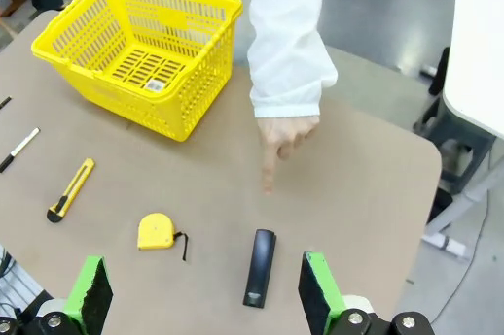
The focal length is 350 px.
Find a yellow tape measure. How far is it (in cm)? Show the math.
Pixel: (158, 232)
Edges: (160, 248), (168, 216)
Size in the image = sqrt((168 - 160)^2 + (248 - 216)^2) = 33 px
Physical size: about 5.6 cm
Depth = focal length * physical size / size in the image = 350 * 5.6 / 33 = 59.4 cm
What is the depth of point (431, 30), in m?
1.739
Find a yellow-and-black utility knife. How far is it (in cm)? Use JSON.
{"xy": [71, 190], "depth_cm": 66.3}
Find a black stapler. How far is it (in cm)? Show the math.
Pixel: (260, 267)
Edges: (253, 307), (267, 230)
Size in the image = sqrt((267 - 253)^2 + (307 - 230)^2) = 78 px
Physical size: about 11.9 cm
Depth = focal length * physical size / size in the image = 350 * 11.9 / 78 = 53.4 cm
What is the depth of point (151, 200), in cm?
65.6
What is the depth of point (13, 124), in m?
0.789
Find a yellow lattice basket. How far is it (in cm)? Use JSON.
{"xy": [183, 108], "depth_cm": 55.9}
